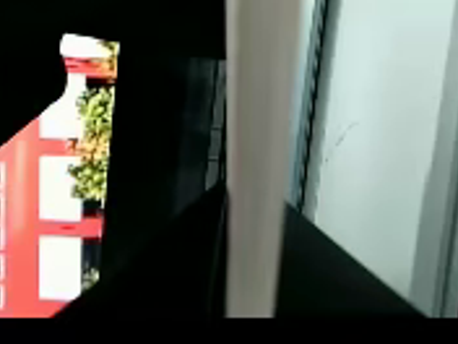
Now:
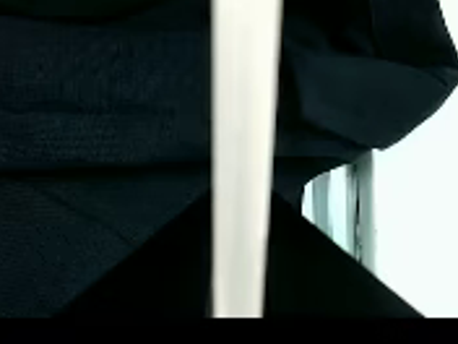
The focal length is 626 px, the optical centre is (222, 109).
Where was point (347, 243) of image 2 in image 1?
out of view
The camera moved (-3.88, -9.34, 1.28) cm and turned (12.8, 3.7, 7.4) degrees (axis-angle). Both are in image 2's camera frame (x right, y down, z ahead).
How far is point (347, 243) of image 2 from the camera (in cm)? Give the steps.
In image 1: out of view, so can't triangulate
Estimated depth ≈ 29.1 cm
